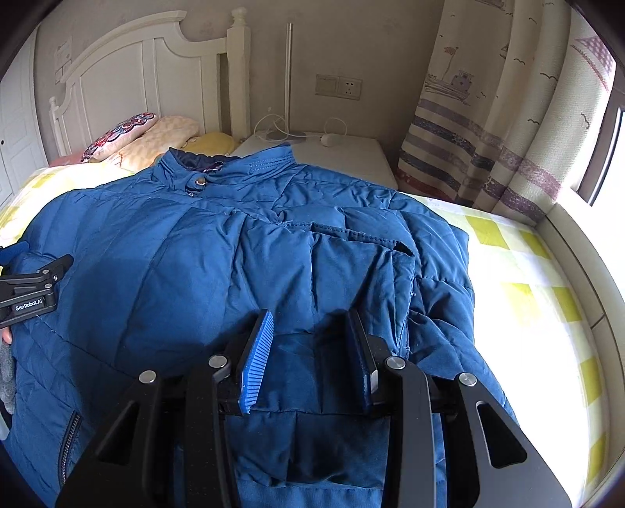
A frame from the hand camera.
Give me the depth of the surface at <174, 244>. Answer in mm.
125 mm or so.
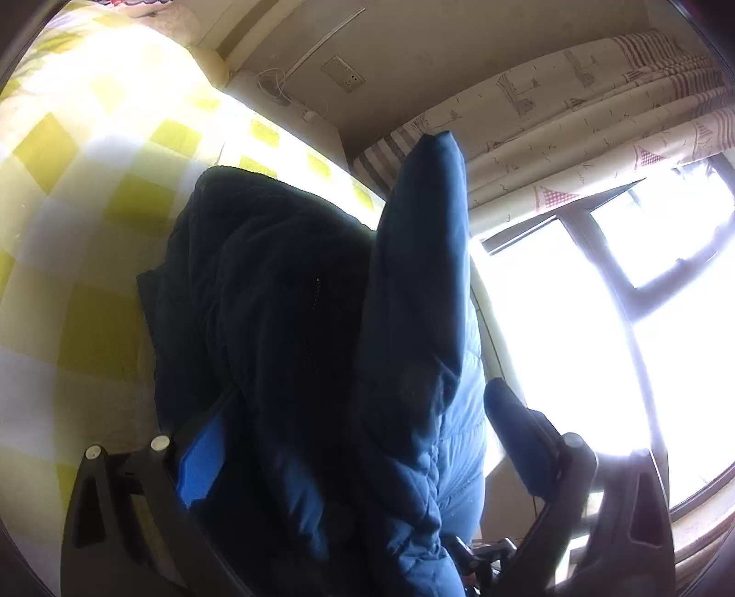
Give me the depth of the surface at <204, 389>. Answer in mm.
120 mm or so.
